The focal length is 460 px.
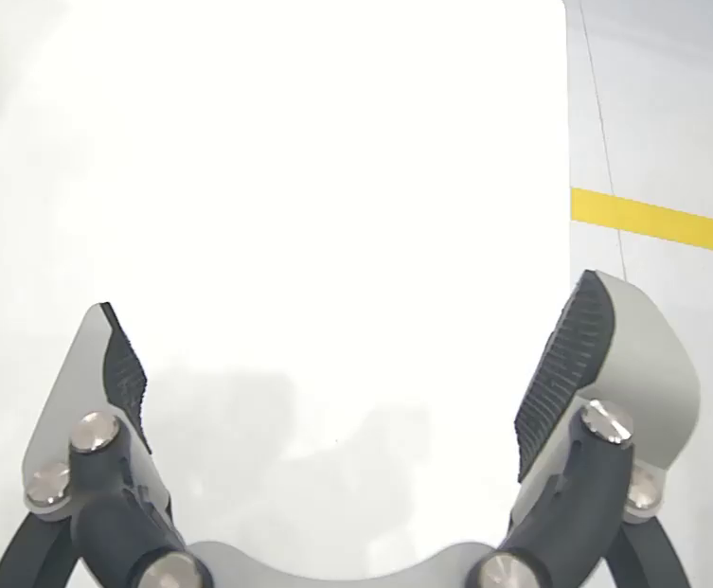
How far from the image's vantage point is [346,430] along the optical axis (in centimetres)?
23.3

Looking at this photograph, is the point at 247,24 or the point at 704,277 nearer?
the point at 247,24

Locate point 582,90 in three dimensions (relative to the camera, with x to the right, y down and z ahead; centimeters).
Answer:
(67.2, -59.8, 129.3)

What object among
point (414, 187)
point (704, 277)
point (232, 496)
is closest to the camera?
point (232, 496)

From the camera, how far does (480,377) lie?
251 millimetres

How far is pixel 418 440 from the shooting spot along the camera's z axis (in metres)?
0.236

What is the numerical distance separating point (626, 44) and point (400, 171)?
1.575 m

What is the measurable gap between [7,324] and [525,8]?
0.434m

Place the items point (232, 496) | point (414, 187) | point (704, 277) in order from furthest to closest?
point (704, 277)
point (414, 187)
point (232, 496)

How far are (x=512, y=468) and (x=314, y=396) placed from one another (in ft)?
0.348

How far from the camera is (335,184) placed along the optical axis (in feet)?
0.922

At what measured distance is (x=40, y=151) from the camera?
10.28 inches

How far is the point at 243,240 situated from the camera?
260 millimetres

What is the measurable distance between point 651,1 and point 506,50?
5.660ft

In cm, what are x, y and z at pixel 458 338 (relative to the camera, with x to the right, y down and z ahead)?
(5.5, 2.7, 25.7)

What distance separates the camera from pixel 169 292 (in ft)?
0.801

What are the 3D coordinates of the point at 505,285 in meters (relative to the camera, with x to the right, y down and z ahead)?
(0.087, -0.003, 0.273)

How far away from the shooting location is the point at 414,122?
30.7cm

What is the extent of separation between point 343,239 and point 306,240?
0.071 feet

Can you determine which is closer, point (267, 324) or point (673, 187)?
point (267, 324)

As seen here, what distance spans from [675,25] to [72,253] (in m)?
1.998

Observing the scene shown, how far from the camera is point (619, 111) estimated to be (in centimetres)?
128.3

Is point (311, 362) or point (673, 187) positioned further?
point (673, 187)
